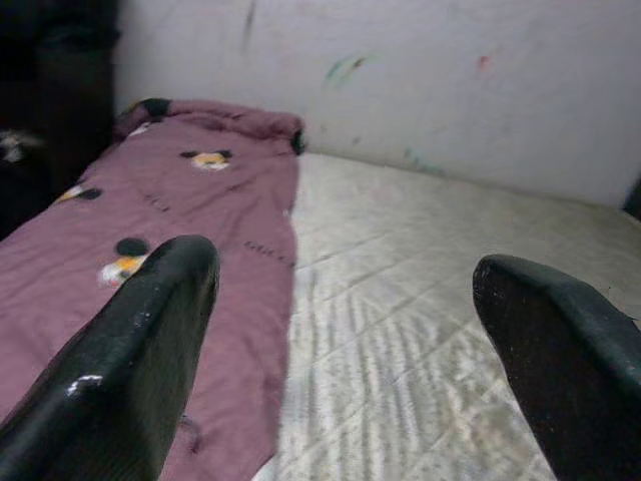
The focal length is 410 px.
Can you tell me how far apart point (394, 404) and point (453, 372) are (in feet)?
0.416

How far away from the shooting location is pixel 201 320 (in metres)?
0.093

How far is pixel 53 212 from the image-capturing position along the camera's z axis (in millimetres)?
730

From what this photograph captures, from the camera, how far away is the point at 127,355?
5.9cm

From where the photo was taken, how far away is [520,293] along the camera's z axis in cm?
8.2

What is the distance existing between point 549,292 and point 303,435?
0.463m

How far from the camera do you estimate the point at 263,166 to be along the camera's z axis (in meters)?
1.067

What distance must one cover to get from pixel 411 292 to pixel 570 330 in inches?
28.35

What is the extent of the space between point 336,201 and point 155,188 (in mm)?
432

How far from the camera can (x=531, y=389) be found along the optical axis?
78 millimetres

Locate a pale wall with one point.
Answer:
[421, 81]

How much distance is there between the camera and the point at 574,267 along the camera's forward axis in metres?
1.005

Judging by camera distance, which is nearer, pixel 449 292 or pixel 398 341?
pixel 398 341

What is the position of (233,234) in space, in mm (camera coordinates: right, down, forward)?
(-167, -10, 766)

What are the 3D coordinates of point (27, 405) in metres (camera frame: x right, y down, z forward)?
(-0.039, 0.022, 0.053)

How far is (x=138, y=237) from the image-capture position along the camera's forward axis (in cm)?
71.1

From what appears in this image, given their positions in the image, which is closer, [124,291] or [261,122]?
[124,291]

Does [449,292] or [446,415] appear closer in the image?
[446,415]
